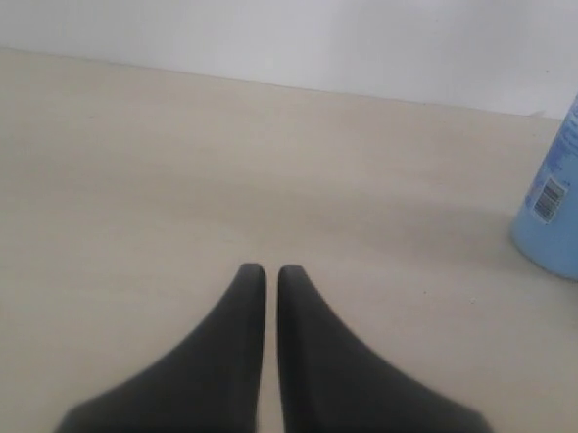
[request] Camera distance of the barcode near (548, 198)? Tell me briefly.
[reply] 0.357 m or so.
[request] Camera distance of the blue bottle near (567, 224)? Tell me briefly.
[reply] 0.351 m or so.
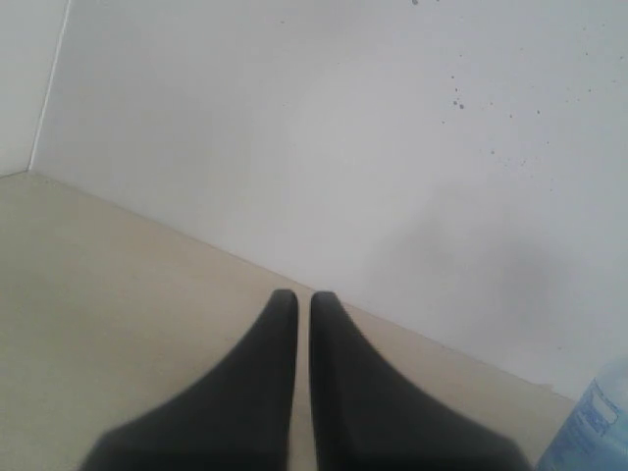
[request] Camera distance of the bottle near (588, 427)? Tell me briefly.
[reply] 0.351 m or so.
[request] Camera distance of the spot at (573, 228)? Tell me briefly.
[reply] 0.579 m or so.
